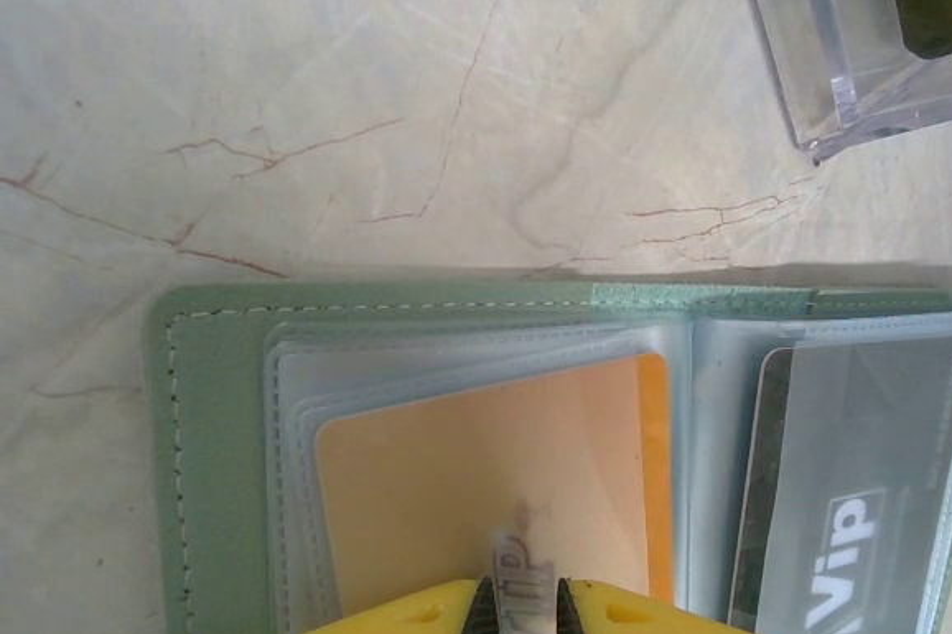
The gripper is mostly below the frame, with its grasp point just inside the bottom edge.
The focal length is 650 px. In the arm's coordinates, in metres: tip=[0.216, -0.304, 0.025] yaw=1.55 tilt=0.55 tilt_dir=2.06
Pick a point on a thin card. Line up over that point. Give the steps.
Thin card: at (514, 562)
Spot straight below the gripper: (506, 597)
Gap right in the image: about 0.002 m
Gap up in the image: about 0.006 m
Image right, in the arm's axes = (cos(yaw), sin(yaw)) = (cos(1.55), sin(1.55)) = (0.021, 1.000)
Image up, in the arm's axes = (-sin(yaw), cos(yaw)) = (-1.000, 0.021)
Move = gap right * image right + gap up * image up = 0.002 * (0.021, 1.000) + 0.006 * (-1.000, 0.021) = (-0.006, 0.002) m
New position = tip + move = (0.216, -0.304) + (-0.006, 0.002) = (0.210, -0.302) m
Distance to move = sqrt((-0.006)^2 + 0.002^2) = 0.006 m
Already lined up (within 0.02 m)? 0.006 < 0.02, so yes
